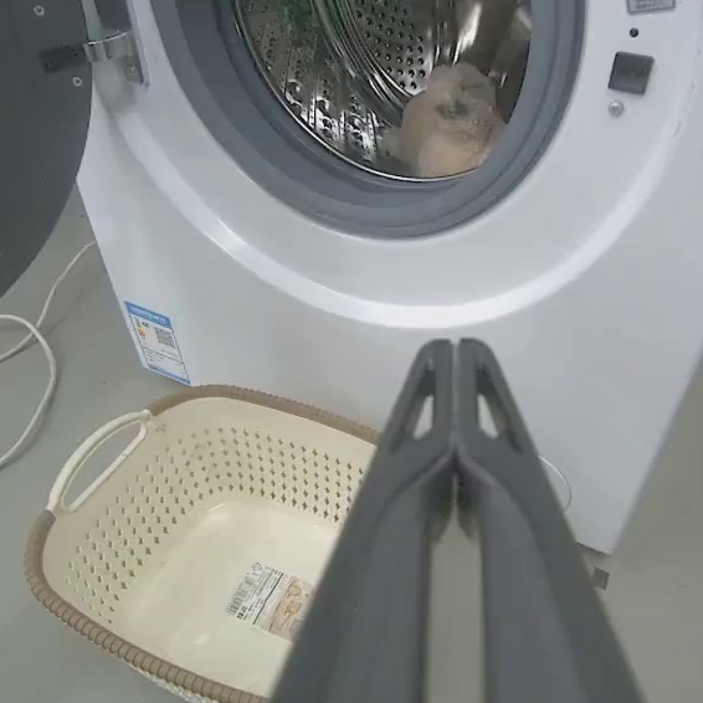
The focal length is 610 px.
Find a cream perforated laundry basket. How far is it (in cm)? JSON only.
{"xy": [194, 550], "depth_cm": 62.4}
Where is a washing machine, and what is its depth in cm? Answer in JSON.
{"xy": [444, 291], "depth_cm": 51.9}
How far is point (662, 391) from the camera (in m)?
0.464
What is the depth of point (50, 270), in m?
1.010
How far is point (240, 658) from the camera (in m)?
0.543
